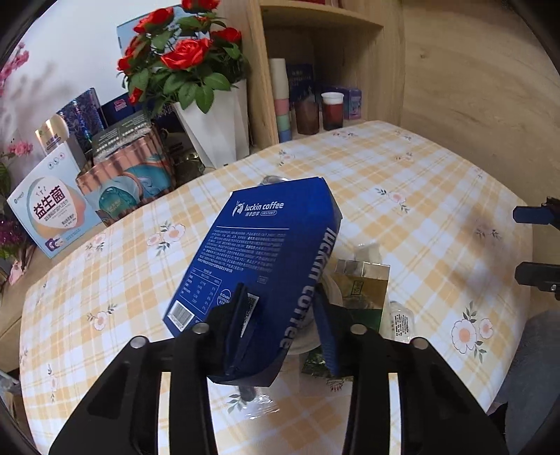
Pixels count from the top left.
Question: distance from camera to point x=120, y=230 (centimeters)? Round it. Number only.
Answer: 33

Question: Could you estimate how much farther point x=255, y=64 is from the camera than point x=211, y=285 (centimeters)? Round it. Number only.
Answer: 19

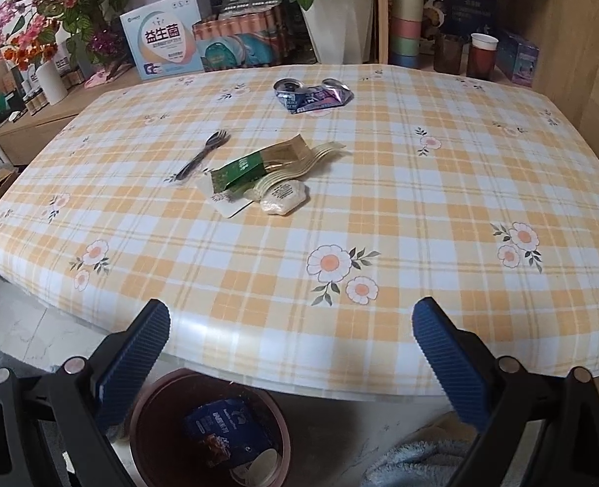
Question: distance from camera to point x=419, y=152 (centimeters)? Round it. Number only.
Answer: 35

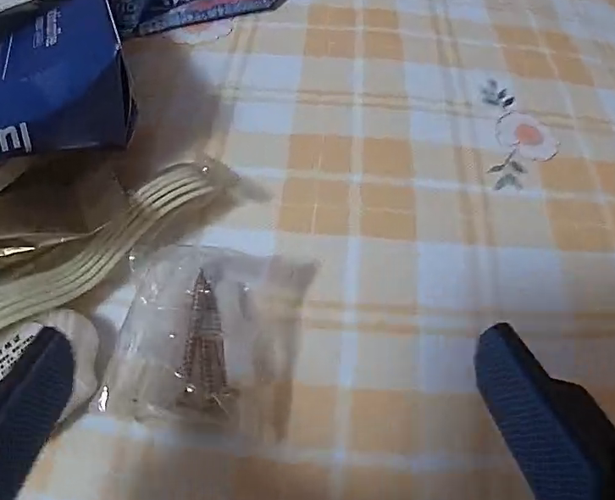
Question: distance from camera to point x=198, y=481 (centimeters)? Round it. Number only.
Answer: 14

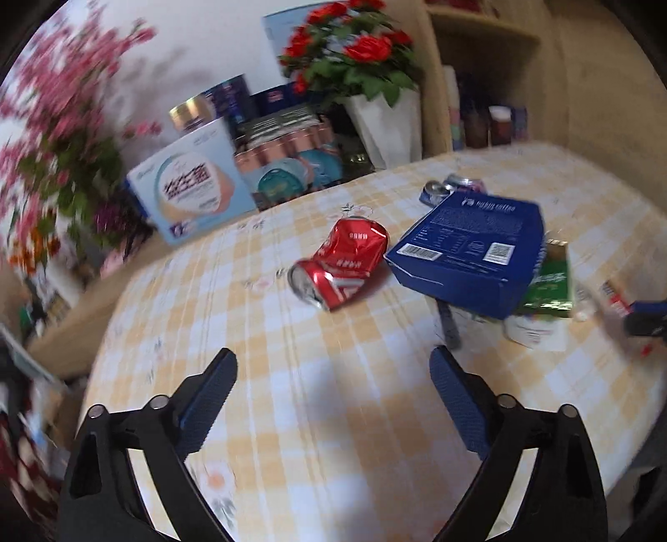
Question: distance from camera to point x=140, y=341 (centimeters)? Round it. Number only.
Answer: 29

